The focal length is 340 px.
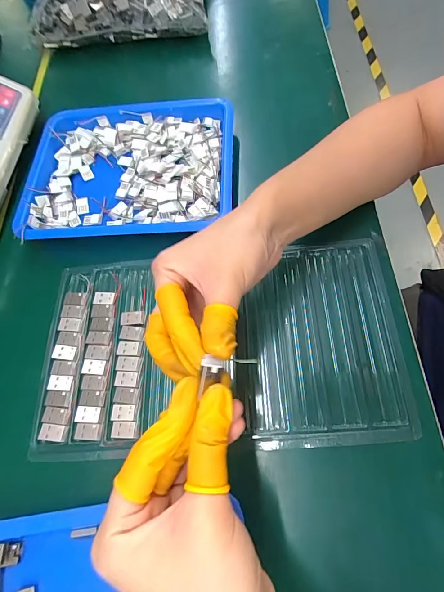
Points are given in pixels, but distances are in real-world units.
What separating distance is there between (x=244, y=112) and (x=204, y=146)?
0.078 m

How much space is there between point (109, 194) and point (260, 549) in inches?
13.20

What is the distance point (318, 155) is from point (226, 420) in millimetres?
214

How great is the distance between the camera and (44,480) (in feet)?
0.918

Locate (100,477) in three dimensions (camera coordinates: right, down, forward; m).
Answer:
(-0.089, 0.134, 0.273)

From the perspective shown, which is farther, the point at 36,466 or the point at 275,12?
the point at 275,12

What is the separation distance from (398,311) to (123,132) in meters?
0.340

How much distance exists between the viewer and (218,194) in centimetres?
32.6

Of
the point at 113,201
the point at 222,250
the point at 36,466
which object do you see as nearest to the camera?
the point at 222,250

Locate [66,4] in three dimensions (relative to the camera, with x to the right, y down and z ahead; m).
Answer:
(-0.196, -0.373, 0.420)

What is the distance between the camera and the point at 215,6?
46.5 cm

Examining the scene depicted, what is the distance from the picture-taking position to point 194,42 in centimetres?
43.9

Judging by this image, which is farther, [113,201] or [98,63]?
[98,63]

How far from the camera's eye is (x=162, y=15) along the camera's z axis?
412 millimetres

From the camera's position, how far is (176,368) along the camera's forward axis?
0.664 ft

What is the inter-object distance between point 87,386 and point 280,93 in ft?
1.208

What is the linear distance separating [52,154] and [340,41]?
167.8 centimetres

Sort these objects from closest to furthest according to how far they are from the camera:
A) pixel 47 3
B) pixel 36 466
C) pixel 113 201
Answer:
pixel 36 466 < pixel 113 201 < pixel 47 3

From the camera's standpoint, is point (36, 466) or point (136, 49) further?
point (136, 49)

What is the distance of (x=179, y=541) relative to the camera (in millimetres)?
156

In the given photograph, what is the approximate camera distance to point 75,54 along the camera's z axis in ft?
1.539

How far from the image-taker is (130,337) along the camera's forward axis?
300mm

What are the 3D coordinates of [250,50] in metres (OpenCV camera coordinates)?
(0.038, -0.322, 0.419)
